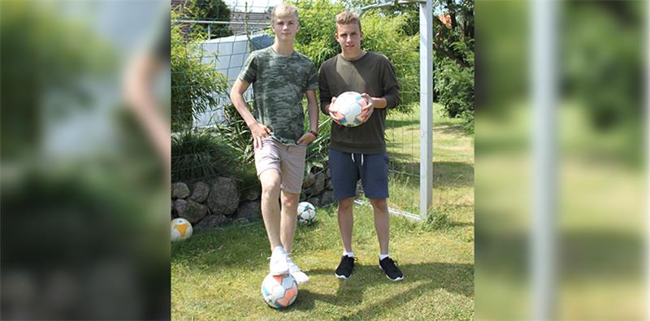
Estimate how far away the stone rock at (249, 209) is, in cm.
567.6
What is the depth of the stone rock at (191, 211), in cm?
522.3
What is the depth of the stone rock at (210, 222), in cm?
536.7
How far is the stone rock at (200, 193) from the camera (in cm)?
532.4
